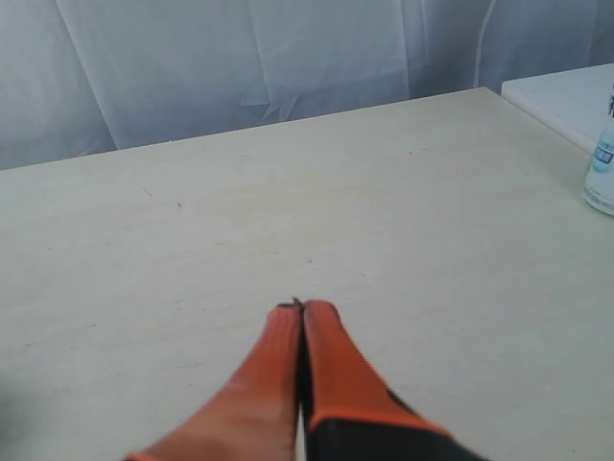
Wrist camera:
closest to lens, the spot at pixel (249,331) or the spot at pixel (560,126): The spot at pixel (249,331)
closer to camera (the spot at pixel (490,40) vs the spot at pixel (238,263)): The spot at pixel (238,263)
lens-to-spot at pixel (582,32) distance: 71.7 centimetres
depth to the spot at pixel (610,57): 74.3 centimetres
straight-line distance the spot at pixel (490,40) to the spot at pixel (238,263): 53.5 centimetres
